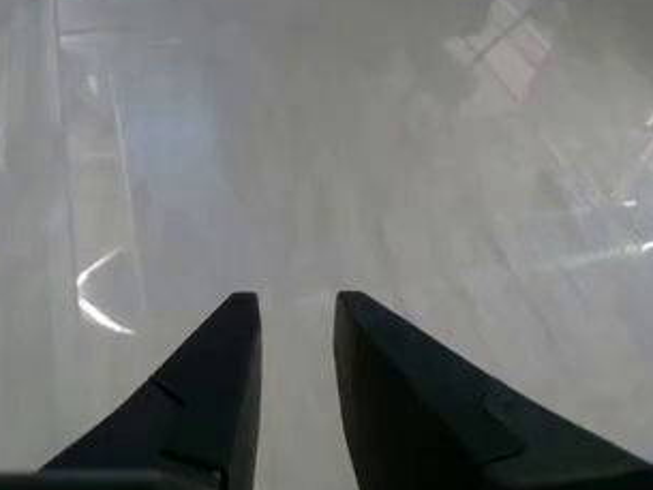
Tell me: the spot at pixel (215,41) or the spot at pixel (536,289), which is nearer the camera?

the spot at pixel (536,289)

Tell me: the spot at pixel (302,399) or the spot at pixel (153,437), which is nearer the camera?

the spot at pixel (153,437)

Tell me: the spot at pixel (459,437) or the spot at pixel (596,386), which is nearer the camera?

the spot at pixel (459,437)

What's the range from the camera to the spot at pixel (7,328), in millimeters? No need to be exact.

149 mm

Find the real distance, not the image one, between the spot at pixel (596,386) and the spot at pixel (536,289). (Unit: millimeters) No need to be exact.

27 mm

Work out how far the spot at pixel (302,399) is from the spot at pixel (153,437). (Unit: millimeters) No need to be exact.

85 mm

